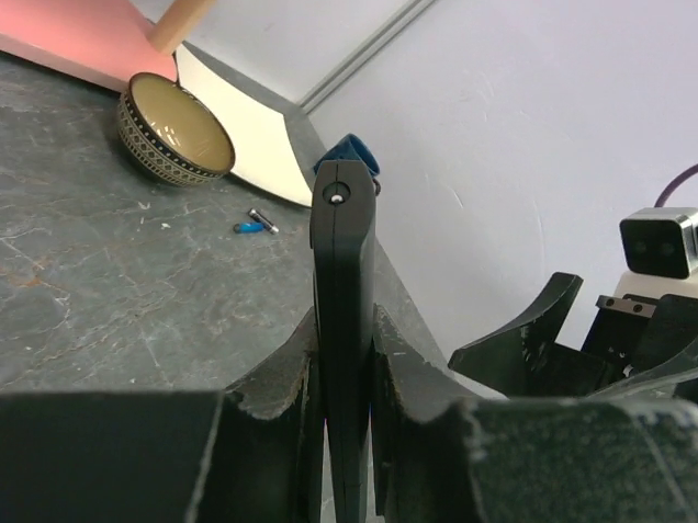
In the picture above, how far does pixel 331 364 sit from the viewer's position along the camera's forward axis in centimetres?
10.0

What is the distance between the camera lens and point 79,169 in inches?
13.66

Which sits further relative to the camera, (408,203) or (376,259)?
(408,203)

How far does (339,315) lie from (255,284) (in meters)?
0.369

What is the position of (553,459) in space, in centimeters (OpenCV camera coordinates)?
(1.5, 1.5, 3.1)

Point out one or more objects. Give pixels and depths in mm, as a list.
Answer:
- remote control (344, 251): 82 mm

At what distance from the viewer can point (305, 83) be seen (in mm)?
901

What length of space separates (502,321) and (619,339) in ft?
1.634

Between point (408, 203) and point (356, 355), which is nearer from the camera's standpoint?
point (356, 355)

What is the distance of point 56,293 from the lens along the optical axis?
0.276 metres

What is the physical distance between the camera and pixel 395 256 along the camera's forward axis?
855 millimetres

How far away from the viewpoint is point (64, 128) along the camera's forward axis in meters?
0.358

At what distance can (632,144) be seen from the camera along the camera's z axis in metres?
0.684

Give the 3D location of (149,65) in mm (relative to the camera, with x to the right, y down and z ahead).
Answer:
(-216, -213, 466)

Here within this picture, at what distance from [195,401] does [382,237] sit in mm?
840

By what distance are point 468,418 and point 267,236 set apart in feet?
1.632

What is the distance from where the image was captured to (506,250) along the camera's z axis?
77.0 centimetres
